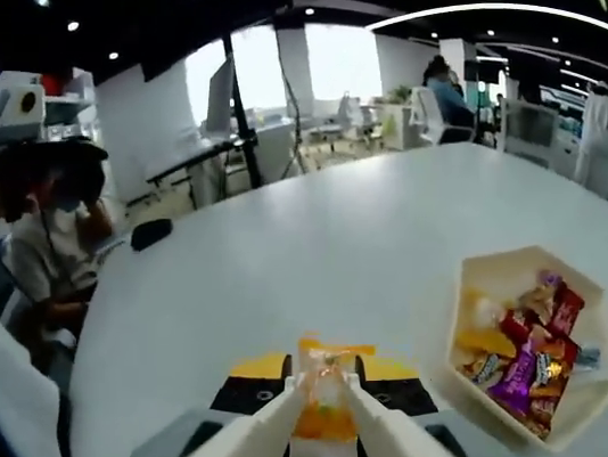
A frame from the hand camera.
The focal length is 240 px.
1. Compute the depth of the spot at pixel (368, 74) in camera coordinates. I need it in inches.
Approx. 171.9 in.
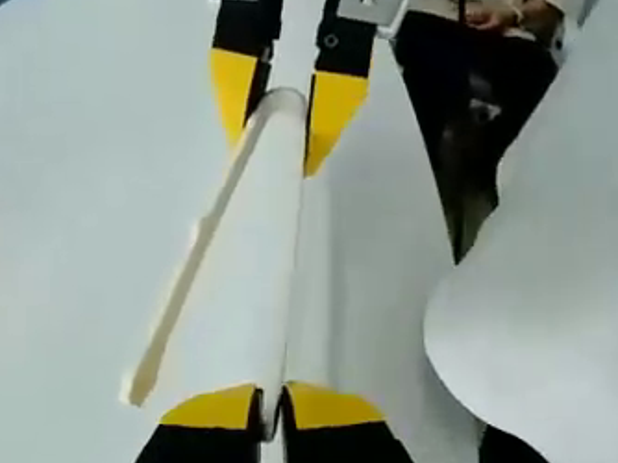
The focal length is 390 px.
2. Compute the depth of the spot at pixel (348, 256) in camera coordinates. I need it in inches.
Approx. 9.8 in.
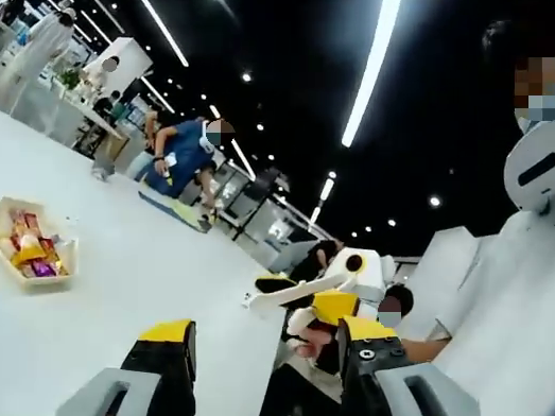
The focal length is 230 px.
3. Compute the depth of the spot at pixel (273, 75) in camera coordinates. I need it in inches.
Approx. 121.9 in.
